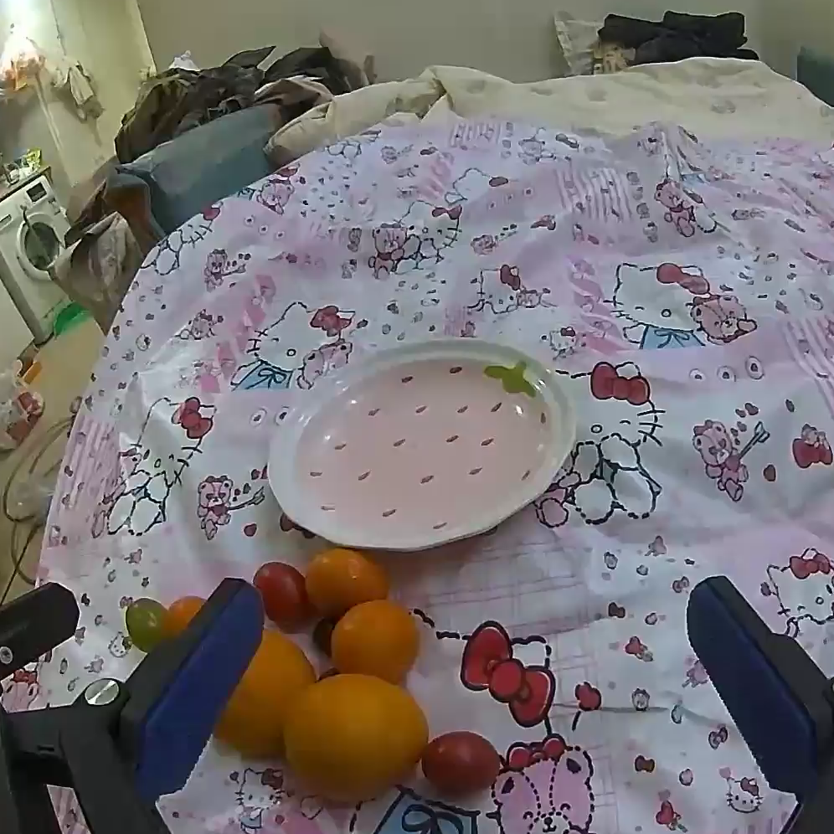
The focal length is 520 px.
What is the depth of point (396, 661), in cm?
22.3
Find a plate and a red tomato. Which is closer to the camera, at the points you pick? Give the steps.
Plate: pixel (414, 448), depth ≈ 35.0 cm
Red tomato: pixel (279, 584), depth ≈ 25.9 cm
Compare the depths: 25.9 < 35.0
Closer to the camera: red tomato
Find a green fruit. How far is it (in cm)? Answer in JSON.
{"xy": [144, 618], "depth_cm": 23.9}
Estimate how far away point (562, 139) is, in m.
0.740
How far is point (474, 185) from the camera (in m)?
0.630
